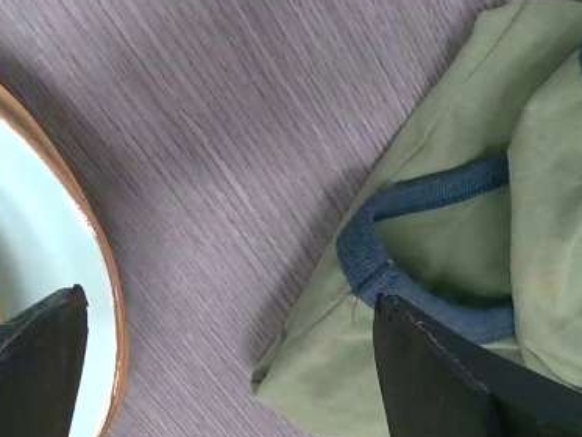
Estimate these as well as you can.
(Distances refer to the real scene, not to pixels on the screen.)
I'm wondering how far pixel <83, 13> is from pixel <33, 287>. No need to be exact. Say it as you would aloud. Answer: nine centimetres
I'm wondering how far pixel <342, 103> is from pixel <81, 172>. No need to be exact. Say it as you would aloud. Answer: ten centimetres
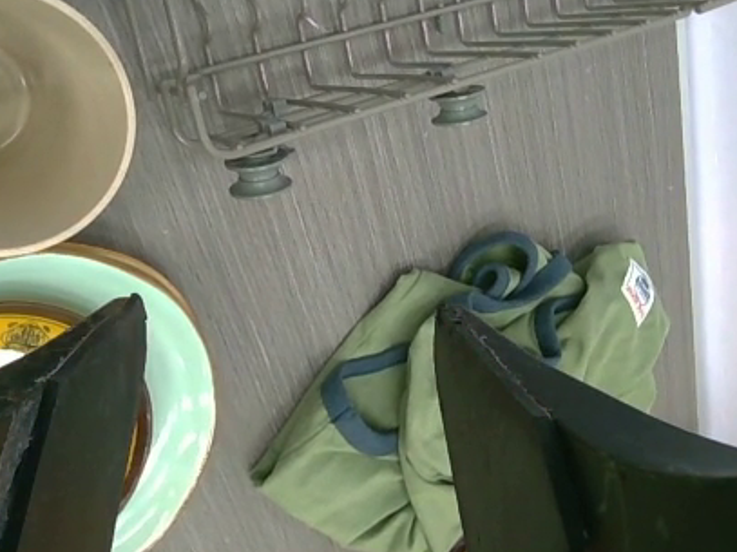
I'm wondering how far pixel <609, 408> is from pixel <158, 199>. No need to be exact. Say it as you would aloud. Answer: thirty-two centimetres
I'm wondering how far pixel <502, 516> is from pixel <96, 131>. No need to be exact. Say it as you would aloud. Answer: twenty-one centimetres
